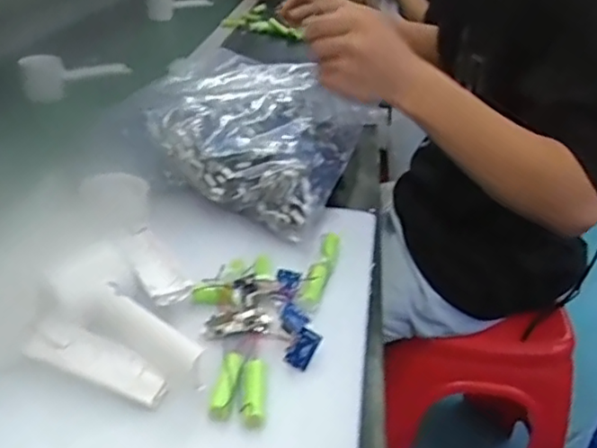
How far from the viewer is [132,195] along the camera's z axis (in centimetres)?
53.3

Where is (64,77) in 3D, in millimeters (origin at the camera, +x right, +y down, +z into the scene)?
(-345, -215, 894)

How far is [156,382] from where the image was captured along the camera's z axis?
40.7 centimetres

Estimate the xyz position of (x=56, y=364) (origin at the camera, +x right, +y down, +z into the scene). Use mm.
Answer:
(-161, 93, 403)

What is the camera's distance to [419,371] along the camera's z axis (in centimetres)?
96.9

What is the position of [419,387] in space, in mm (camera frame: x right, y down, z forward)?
(196, 265, 986)

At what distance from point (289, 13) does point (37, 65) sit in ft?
1.575

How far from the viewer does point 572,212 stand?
2.093ft

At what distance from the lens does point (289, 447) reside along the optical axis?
391 millimetres

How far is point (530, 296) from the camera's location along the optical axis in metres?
0.882

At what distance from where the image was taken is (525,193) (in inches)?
25.34

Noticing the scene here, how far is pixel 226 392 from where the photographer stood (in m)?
0.395

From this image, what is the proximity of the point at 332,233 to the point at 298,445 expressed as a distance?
9.42 inches

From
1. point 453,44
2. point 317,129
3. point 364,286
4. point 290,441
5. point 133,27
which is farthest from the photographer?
point 133,27

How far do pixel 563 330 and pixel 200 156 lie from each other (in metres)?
0.698

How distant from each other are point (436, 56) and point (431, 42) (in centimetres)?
2.8

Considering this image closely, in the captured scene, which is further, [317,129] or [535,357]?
[535,357]

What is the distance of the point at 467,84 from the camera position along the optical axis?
0.851 meters

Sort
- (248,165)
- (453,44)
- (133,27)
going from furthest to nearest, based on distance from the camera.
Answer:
(133,27), (453,44), (248,165)

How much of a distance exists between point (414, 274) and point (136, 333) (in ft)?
1.782

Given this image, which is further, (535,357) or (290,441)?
(535,357)

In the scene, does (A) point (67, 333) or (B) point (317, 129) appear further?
(B) point (317, 129)

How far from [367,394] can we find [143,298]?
0.583 feet
